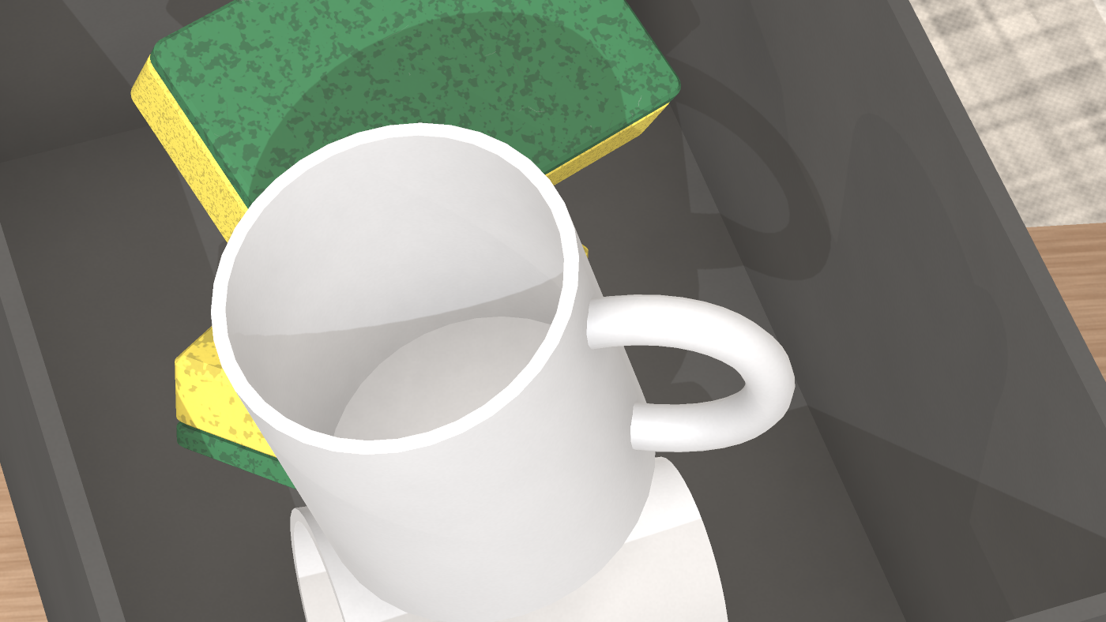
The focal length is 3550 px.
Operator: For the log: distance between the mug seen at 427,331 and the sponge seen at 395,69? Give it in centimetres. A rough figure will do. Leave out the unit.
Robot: 6
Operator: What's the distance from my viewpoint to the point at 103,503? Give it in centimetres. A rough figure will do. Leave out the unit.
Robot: 87
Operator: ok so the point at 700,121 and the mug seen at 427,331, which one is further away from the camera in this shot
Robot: point at 700,121
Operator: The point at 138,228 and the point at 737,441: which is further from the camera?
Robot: point at 138,228
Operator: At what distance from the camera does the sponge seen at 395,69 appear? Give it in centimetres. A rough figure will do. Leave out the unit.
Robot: 80
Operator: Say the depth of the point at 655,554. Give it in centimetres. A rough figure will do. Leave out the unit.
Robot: 79
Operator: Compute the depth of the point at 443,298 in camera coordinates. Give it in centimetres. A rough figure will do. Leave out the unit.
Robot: 77
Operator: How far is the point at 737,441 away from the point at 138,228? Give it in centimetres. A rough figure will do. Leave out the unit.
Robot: 24
